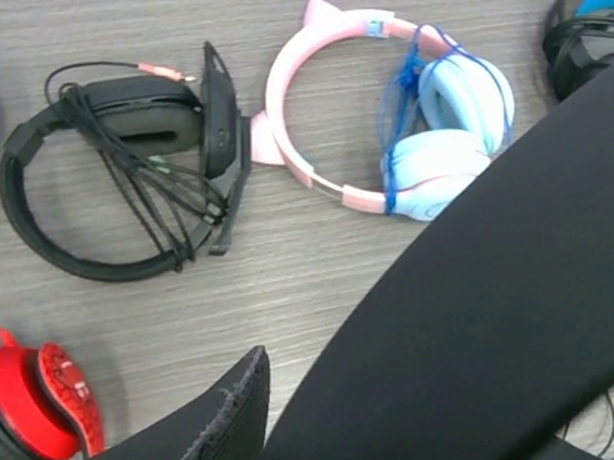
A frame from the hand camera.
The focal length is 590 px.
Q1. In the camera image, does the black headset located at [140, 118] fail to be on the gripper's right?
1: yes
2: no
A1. 1: yes

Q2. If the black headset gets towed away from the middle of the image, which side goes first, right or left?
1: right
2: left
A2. 2: left

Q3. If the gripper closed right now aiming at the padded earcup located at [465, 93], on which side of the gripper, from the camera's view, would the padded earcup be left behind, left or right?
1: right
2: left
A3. 1: right

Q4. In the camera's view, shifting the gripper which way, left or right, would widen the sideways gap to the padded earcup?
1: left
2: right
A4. 1: left

